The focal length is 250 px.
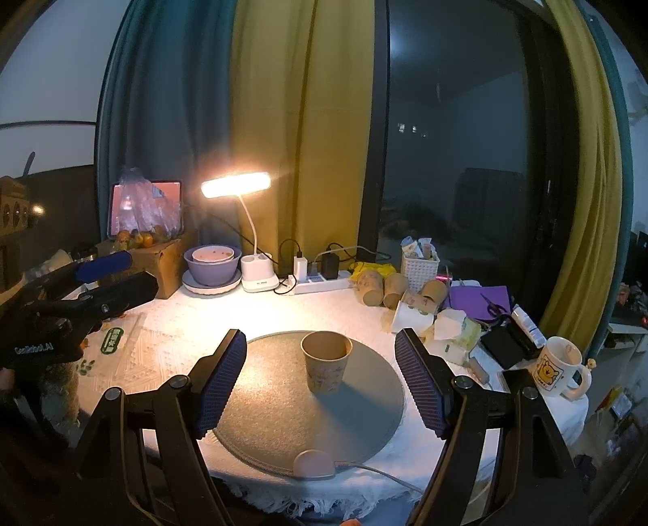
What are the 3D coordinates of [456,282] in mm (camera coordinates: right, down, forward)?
(455, 58, 744)

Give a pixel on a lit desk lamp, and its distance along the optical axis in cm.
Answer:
[237, 184], 49.3 cm

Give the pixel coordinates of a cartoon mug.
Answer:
(556,365)

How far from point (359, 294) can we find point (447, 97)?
0.755 m

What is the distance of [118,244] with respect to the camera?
47.5 cm

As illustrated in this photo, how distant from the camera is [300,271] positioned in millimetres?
676

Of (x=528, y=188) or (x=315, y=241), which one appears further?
(x=528, y=188)

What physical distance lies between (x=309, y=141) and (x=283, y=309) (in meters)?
0.428

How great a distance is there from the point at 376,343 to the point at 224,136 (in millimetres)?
617

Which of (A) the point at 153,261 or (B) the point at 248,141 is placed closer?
(A) the point at 153,261

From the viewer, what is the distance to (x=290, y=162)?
62.4 centimetres

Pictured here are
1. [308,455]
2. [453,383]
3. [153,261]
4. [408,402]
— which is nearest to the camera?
[453,383]

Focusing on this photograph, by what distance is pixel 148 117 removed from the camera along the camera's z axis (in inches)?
20.65

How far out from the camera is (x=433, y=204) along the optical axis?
78.5 cm

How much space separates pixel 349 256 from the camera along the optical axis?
2.478 ft

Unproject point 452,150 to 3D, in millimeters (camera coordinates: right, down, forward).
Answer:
(463, -403, 722)

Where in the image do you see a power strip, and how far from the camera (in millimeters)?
(320, 282), 686 millimeters

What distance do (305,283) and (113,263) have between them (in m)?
0.536

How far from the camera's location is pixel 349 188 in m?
0.643

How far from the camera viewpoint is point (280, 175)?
0.618 m
